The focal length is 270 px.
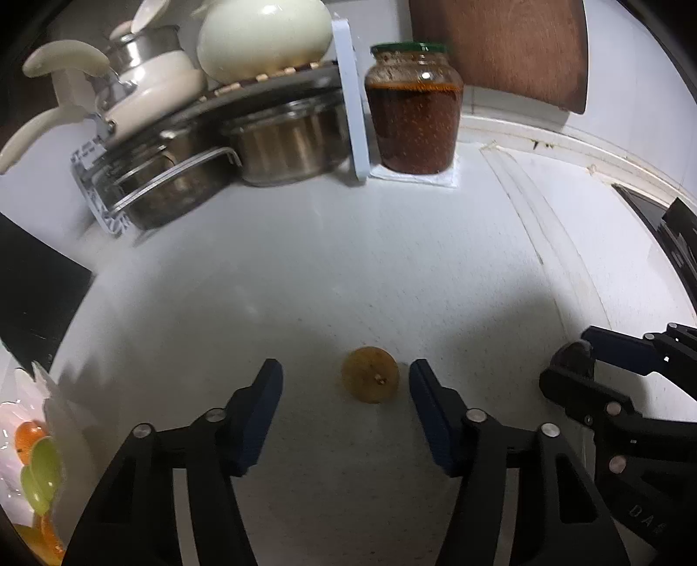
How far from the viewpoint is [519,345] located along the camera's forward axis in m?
0.13

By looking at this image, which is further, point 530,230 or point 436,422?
point 530,230

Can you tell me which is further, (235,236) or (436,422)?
(235,236)

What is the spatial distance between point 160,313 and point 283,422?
0.14m

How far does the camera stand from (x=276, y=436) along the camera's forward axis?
0.379 feet

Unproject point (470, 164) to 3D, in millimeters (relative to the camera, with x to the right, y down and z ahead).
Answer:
(152, -159, 272)

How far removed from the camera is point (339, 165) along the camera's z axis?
0.978 feet

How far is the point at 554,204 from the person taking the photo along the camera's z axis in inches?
8.21

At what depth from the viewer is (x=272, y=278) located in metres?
0.19

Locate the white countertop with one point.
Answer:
(349,270)

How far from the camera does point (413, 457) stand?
10.1 centimetres

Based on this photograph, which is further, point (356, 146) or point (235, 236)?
point (235, 236)

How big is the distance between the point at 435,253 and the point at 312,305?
0.09 metres

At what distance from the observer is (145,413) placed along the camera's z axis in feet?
0.41

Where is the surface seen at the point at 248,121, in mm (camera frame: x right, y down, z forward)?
(-99, -176, 216)

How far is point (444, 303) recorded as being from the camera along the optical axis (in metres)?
0.15

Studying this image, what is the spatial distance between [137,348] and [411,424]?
0.20 m

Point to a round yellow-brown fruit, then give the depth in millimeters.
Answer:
[369, 380], 108 millimeters

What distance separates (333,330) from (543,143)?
0.43 meters
